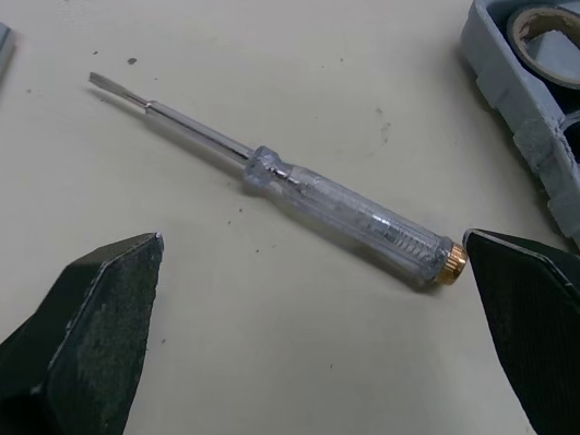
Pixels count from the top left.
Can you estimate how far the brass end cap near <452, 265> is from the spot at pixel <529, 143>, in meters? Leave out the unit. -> 0.054
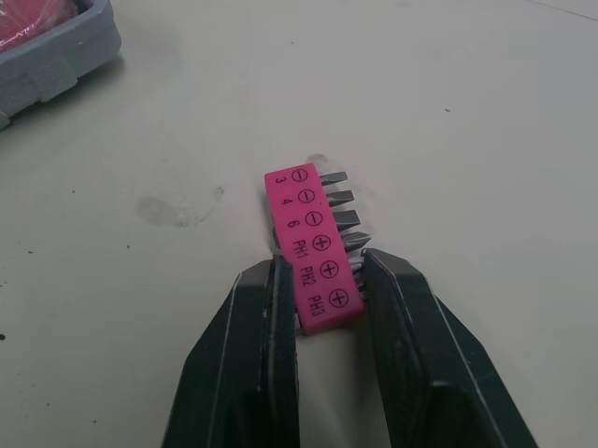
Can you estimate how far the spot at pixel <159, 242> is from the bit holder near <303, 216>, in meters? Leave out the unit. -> 0.043
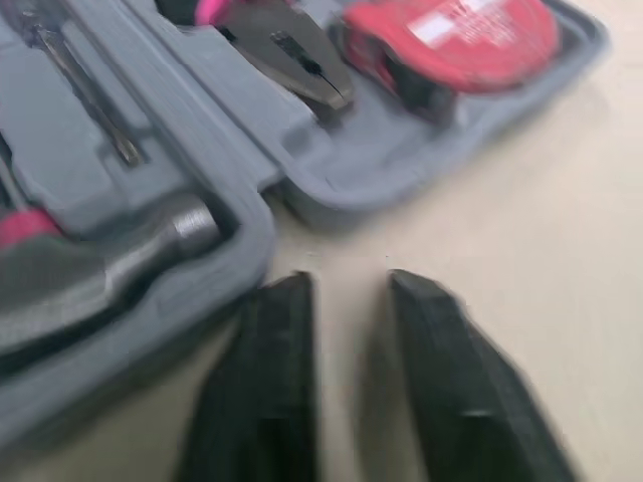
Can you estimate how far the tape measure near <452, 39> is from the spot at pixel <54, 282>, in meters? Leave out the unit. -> 0.122
